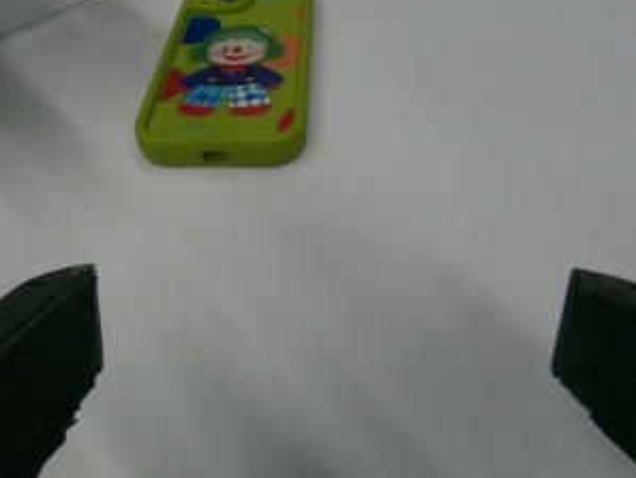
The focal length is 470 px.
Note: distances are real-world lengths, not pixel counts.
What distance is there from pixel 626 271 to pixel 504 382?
0.208 ft

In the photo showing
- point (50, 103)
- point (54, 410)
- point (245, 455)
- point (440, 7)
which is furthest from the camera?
point (440, 7)

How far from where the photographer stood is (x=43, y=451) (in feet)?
0.21

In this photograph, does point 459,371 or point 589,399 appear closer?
point 589,399

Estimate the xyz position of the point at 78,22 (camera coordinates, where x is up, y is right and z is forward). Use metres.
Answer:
(0.134, -0.148, 0.276)

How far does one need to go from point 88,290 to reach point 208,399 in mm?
74

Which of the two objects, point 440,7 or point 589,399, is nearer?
point 589,399

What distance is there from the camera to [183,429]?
135 millimetres

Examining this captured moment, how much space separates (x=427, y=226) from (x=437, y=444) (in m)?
0.08

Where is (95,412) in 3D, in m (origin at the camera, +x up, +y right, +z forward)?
(-0.054, -0.069, 0.138)

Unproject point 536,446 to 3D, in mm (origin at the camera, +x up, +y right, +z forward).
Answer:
(-58, 61, 133)

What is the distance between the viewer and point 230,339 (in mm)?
152

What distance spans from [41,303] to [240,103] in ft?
0.51

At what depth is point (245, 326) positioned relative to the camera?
0.15m

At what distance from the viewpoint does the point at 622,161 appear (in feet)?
0.65

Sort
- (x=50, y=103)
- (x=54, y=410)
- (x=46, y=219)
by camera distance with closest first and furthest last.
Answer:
1. (x=54, y=410)
2. (x=46, y=219)
3. (x=50, y=103)

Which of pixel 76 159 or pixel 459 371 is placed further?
pixel 76 159

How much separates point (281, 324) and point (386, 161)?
86 mm

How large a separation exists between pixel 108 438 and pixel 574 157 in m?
0.20

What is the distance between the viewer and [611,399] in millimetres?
82

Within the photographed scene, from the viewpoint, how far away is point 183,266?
17.0 centimetres

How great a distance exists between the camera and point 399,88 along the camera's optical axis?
230 millimetres

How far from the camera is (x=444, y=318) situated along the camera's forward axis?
15.7 centimetres
